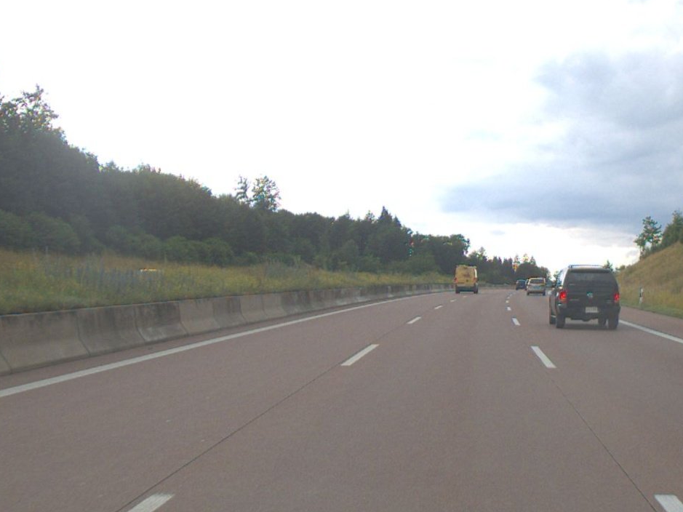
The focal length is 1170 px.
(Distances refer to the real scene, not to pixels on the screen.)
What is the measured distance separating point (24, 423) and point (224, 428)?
2.00m

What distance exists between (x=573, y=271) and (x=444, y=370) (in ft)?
52.0

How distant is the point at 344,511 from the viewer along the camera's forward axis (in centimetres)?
764

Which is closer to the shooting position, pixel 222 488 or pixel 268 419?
pixel 222 488

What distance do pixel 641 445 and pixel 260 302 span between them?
28293 mm

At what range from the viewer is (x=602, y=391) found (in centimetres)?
1535

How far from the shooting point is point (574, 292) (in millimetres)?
33073

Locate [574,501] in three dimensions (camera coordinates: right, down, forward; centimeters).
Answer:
(156, 158, 778)

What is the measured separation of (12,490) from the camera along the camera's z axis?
8.48m

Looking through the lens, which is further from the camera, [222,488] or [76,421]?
[76,421]

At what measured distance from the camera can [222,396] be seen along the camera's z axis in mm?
14578

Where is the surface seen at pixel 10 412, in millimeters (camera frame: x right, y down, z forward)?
(-3511, 1603, 13070)

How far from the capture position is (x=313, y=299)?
1940 inches

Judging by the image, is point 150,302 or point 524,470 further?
point 150,302

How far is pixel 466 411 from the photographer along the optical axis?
13.0m

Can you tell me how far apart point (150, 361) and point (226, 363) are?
4.28 ft

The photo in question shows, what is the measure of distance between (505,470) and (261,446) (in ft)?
7.73

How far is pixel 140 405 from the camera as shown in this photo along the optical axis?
1374 cm

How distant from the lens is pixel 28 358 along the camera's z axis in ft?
60.7

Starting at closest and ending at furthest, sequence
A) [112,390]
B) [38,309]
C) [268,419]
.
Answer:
1. [268,419]
2. [112,390]
3. [38,309]

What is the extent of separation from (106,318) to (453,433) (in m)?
12.8

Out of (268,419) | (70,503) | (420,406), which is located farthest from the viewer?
(420,406)

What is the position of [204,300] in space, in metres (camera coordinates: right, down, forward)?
(-3.46, 1.09, 30.63)
